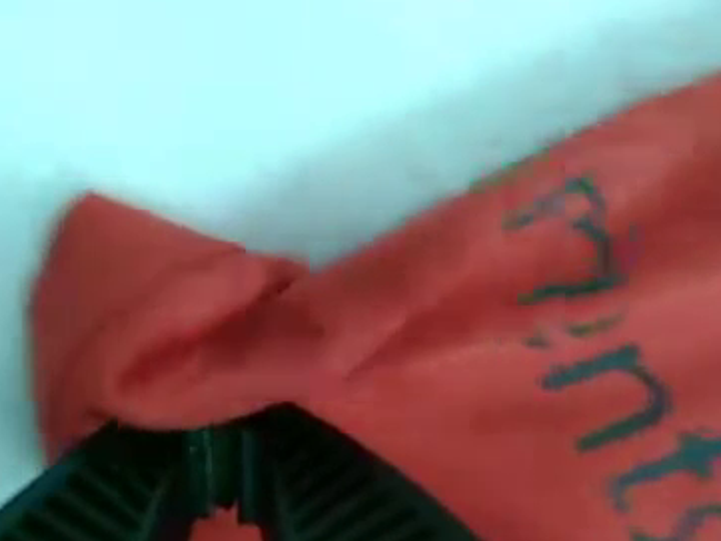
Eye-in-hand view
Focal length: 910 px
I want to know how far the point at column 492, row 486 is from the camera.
0.145 m
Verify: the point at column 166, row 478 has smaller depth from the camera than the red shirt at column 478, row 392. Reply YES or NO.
YES
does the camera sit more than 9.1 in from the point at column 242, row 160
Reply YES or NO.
NO
